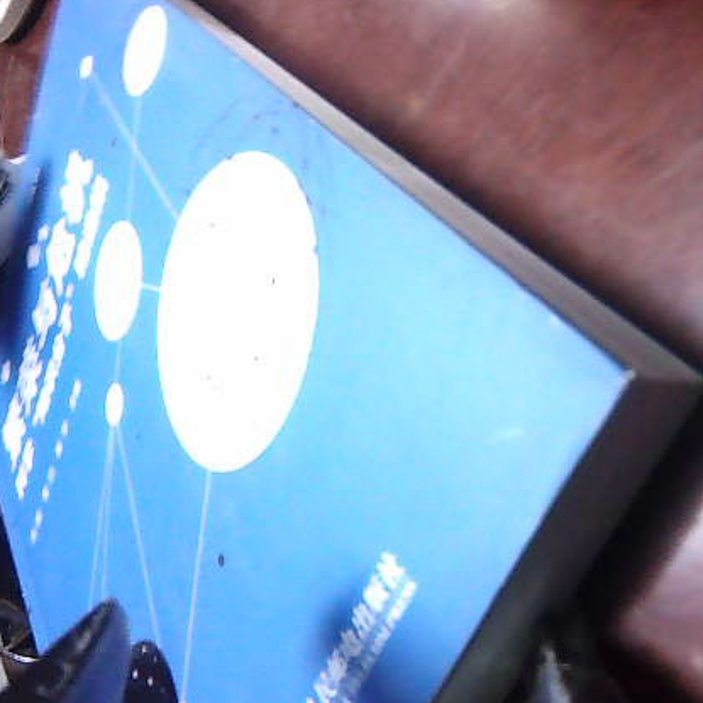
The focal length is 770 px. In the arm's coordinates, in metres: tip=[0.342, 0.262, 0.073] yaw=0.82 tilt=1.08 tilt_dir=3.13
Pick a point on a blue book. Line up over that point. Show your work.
Blue book: pixel (298, 415)
Going straight down, the gripper lands at: (362, 618)
Offset right in the image: about -0.017 m
Offset up in the image: about 0.027 m
Image right, in the arm's axes = (cos(yaw), sin(yaw)) = (cos(0.82), sin(0.82)) = (0.682, 0.731)
Image up, in the arm's axes = (-sin(yaw), cos(yaw)) = (-0.731, 0.682)
Move = offset right * image right + offset up * image up = -0.017 * (0.682, 0.731) + 0.027 * (-0.731, 0.682) = (-0.031, 0.006) m
Target = tip + move = (0.342, 0.262) + (-0.031, 0.006) = (0.311, 0.268) m
Distance to move = sqrt((-0.031)^2 + 0.006^2) = 0.032 m
Already lined up (within 0.02 m)? 0.032 >= 0.02, so no
